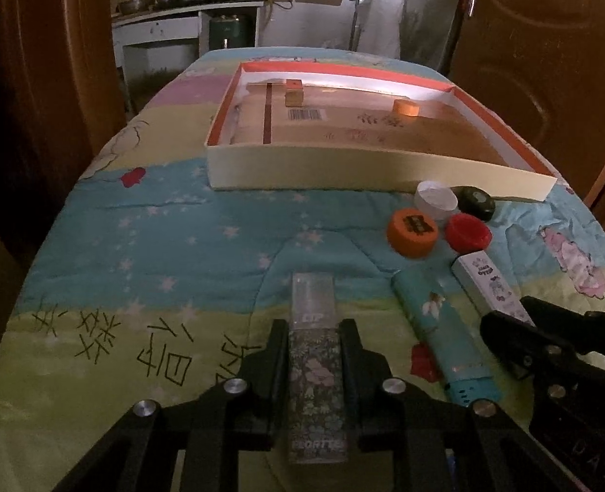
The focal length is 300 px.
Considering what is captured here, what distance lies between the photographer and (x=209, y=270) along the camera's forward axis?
0.484 feet

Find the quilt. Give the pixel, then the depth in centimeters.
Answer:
[163,252], 15.2 centimeters

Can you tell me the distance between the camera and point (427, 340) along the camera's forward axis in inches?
4.84

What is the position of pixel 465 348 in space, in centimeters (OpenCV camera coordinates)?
(7.3, 4.6, 11.5)

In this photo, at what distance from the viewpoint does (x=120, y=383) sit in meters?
0.102

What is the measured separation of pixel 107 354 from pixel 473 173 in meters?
0.256

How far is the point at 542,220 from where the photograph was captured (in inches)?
7.96

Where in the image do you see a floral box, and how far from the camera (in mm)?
(316, 364), 101 mm

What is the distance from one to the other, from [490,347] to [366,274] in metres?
0.077

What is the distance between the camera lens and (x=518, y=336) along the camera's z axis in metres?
0.107

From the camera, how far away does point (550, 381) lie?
7.2cm

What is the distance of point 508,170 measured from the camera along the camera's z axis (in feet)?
0.628

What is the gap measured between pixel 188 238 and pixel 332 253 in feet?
0.266

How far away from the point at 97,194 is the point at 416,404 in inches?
9.06

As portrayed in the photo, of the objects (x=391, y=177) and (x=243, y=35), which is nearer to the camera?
(x=391, y=177)

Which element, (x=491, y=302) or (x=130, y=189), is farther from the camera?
(x=130, y=189)

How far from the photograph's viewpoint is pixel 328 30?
5.514 ft

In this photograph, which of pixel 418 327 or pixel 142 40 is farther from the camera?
pixel 142 40

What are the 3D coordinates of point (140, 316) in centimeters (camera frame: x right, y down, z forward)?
(-7.7, 3.3, 12.5)
